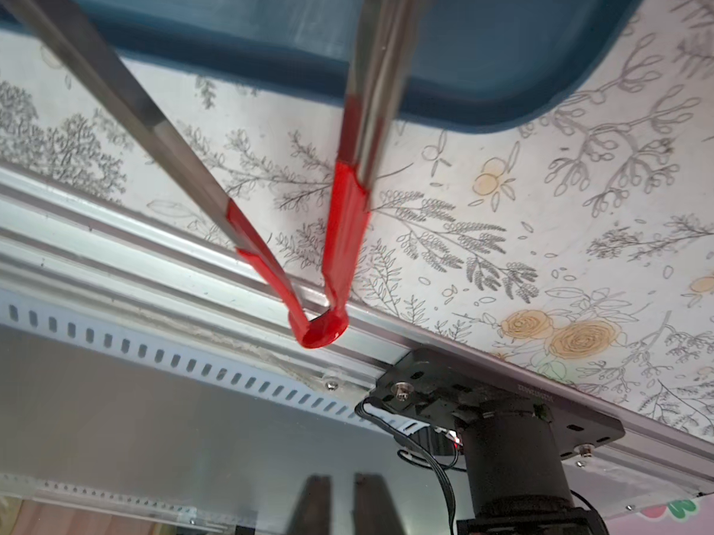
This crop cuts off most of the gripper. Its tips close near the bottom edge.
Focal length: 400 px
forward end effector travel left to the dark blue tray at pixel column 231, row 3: 8.7 centimeters
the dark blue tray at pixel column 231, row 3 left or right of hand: left
